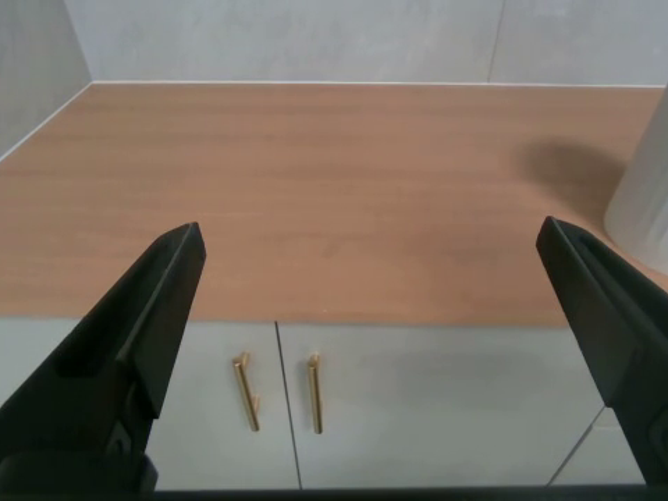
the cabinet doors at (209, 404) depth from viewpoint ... 591mm.
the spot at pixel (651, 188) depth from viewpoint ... 451mm.
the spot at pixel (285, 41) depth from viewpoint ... 855mm.
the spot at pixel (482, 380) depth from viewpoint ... 522mm.
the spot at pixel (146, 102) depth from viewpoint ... 835mm.
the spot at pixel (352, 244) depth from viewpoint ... 510mm.
